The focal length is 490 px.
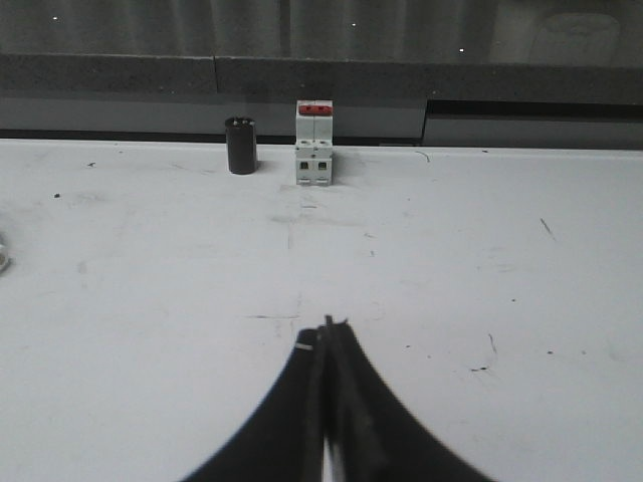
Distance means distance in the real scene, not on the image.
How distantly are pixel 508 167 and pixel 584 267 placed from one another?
16.7cm

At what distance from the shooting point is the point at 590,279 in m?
0.378

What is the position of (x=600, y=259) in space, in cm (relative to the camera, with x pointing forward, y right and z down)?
(39.8, 22.5, 2.4)

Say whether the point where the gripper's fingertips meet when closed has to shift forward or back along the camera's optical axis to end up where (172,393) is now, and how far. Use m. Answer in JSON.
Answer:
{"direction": "forward", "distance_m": 0.169}

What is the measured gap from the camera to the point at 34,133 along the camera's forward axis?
56.3cm

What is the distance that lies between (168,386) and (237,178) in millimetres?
252

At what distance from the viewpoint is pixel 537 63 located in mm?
506

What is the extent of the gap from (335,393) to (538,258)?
0.358m

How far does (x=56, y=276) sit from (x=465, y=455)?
30.3cm

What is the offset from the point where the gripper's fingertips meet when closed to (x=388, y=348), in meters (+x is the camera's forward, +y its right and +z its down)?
(0.199, 0.042, 0.044)

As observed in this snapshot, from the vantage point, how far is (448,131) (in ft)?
1.835

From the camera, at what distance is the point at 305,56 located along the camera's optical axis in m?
0.513

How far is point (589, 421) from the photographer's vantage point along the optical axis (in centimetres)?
27.6

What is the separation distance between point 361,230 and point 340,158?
13.7 centimetres

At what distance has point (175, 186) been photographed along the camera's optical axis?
0.482 metres

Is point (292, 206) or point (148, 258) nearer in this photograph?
point (148, 258)

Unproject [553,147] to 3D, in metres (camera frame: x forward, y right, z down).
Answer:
(0.568, 0.267, -0.094)

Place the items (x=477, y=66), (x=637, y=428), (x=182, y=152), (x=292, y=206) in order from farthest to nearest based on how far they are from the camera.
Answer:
(x=182, y=152) → (x=477, y=66) → (x=292, y=206) → (x=637, y=428)

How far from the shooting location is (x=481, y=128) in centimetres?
55.7

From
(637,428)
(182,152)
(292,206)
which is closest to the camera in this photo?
(637,428)

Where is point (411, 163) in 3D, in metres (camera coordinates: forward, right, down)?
(0.530, 0.100, -0.071)

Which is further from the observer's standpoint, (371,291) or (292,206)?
(292,206)

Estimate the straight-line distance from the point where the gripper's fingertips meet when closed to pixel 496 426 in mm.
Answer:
197

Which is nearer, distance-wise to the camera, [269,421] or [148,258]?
[269,421]

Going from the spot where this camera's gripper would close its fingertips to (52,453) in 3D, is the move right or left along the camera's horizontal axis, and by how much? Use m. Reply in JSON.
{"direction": "left", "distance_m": 0.138}

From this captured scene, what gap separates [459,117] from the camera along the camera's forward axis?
552mm

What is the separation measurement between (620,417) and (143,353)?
281 mm
